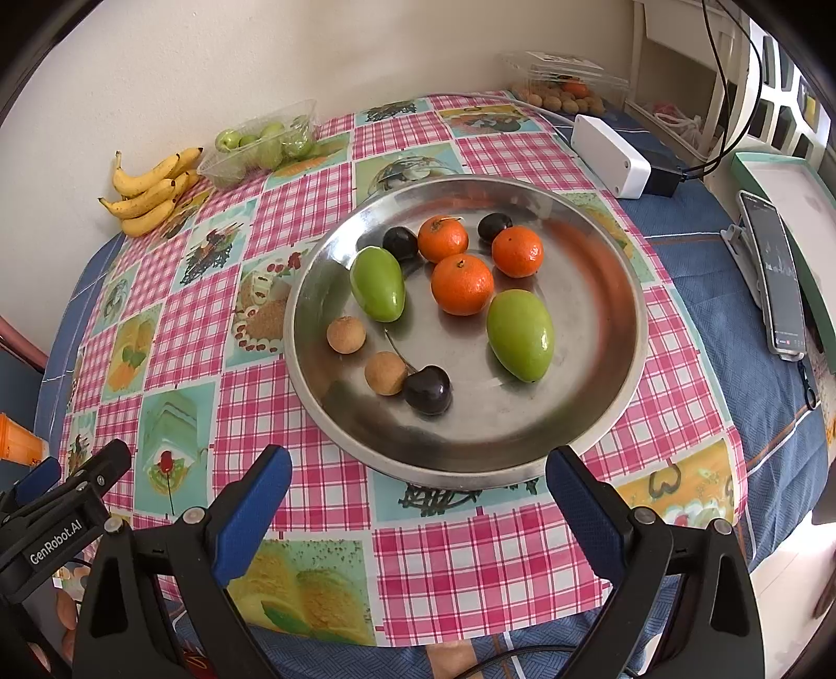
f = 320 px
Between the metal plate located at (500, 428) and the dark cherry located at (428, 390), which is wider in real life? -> the metal plate
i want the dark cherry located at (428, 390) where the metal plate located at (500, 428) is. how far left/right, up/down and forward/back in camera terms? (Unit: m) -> right by 0.041m, down by 0.022m and forward by 0.001m
